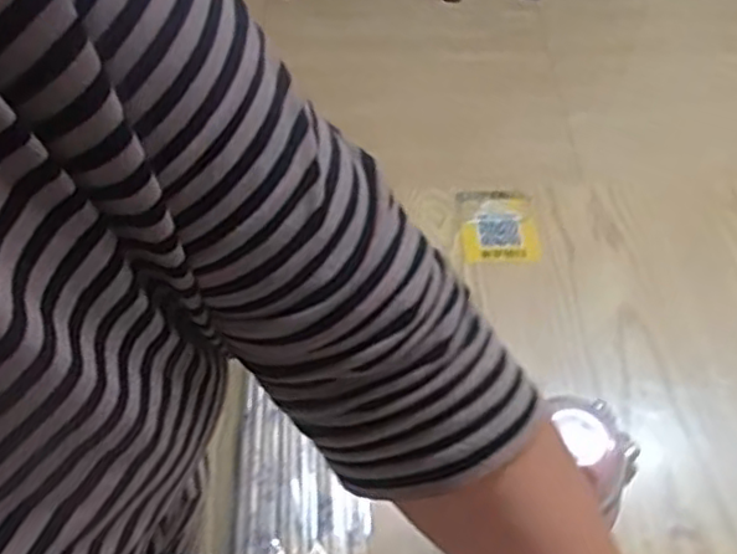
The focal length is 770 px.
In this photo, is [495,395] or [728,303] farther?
[728,303]

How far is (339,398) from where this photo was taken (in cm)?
32.3

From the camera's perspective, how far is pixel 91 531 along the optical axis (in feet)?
0.864

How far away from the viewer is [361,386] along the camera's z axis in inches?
12.56

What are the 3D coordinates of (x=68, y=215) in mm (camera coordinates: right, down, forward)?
(-86, -18, 220)

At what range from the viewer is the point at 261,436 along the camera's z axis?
57.7 cm

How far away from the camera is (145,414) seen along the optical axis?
0.265 meters

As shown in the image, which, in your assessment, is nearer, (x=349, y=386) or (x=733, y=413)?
(x=349, y=386)

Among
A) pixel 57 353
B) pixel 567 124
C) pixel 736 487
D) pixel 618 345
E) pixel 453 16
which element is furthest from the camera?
pixel 453 16

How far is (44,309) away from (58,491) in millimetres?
68

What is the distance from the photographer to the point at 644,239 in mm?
768

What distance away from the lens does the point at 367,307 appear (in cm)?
28.8

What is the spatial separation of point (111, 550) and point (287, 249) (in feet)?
0.413

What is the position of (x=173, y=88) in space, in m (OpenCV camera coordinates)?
(-0.057, -0.054, 0.221)

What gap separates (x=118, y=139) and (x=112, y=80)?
0.64 inches

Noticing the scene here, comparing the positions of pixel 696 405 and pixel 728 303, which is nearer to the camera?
pixel 696 405

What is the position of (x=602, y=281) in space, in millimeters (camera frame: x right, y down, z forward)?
(222, 4, 729)

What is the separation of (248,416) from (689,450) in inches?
14.20

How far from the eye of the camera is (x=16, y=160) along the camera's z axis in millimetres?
202

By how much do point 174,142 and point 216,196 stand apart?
0.082 feet

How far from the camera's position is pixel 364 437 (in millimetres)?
325

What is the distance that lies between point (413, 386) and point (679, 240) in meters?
0.550

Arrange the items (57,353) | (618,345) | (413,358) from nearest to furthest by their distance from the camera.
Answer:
(57,353), (413,358), (618,345)
